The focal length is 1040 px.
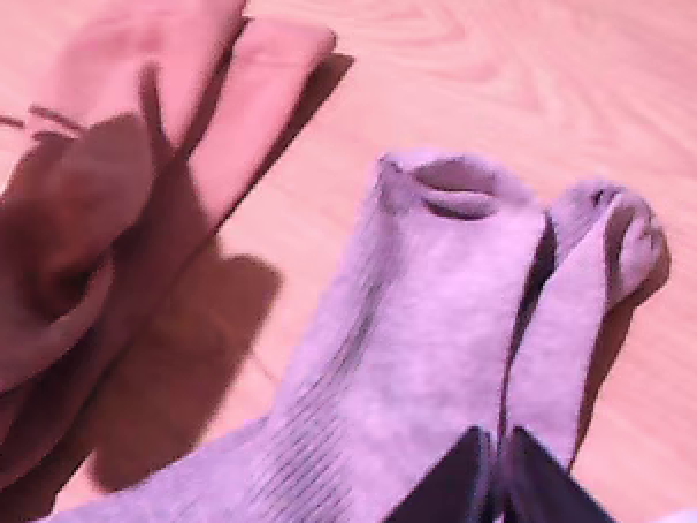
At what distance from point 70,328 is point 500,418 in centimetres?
14.2

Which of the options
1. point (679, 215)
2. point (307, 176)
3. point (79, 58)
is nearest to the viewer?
point (679, 215)

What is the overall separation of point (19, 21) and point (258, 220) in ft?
0.605

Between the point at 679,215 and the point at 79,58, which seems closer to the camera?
the point at 679,215

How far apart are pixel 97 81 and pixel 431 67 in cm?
14.4

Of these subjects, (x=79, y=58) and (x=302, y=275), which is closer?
(x=302, y=275)

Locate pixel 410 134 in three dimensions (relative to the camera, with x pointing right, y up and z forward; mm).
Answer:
(25, 51, 422)

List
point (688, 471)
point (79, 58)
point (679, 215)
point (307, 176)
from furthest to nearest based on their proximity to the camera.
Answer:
point (79, 58) > point (307, 176) > point (679, 215) > point (688, 471)

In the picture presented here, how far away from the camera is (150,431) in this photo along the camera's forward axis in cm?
35.5

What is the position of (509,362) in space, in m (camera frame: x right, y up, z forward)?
(0.051, -0.033, 0.331)

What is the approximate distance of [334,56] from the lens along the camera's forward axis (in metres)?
0.459

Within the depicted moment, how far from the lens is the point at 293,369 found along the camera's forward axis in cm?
34.5

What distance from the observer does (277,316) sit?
1.233 feet

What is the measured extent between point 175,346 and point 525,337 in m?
0.124

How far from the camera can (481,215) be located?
367 mm

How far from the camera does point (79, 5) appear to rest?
51.1 centimetres

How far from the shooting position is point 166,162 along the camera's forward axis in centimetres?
42.3

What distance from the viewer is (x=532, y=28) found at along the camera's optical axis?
45.1 cm

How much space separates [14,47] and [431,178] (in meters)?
0.237

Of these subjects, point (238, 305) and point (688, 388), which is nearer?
point (688, 388)

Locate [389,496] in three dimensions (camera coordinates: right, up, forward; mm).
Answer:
(13, -70, 314)

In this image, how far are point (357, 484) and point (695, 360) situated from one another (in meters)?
0.118

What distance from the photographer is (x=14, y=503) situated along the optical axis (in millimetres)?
347
